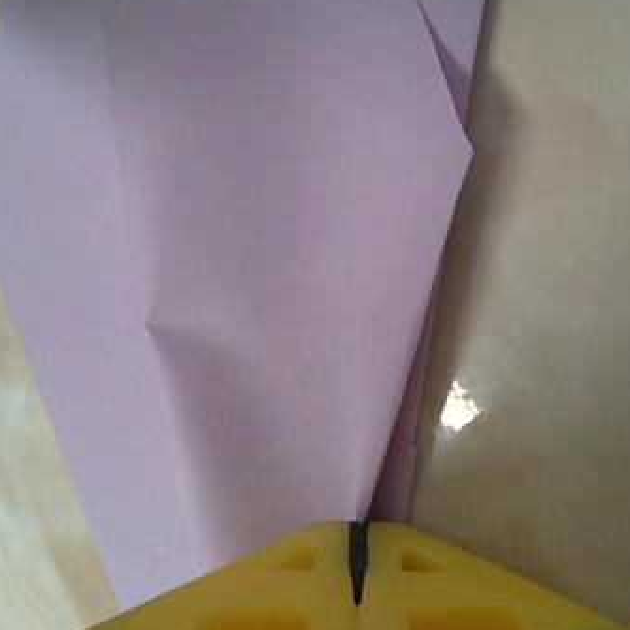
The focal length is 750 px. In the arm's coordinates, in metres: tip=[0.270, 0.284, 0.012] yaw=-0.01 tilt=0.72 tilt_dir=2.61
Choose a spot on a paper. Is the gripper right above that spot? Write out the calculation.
Paper: pixel (232, 151)
Where the gripper would land: (375, 555)
Offset right in the image ≈ -0.022 m
Offset up in the image ≈ 0.052 m
Image right, in the arm's axes = (cos(yaw), sin(yaw)) = (cos(-0.01), sin(-0.01)) = (1.000, -0.010)
Image up, in the arm's axes = (-sin(yaw), cos(yaw)) = (0.010, 1.000)
Move = offset right × image right + offset up × image up = -0.022 × (1.000, -0.010) + 0.052 × (0.010, 1.000) = (-0.021, 0.052) m
Goal = tip + move = (0.270, 0.284) + (-0.021, 0.052) = (0.249, 0.336) m
Length of the move = √((-0.021)² + 0.052²) = 0.056 m
Lined up (within 0.02 m)? 0.056 ≥ 0.02, so no
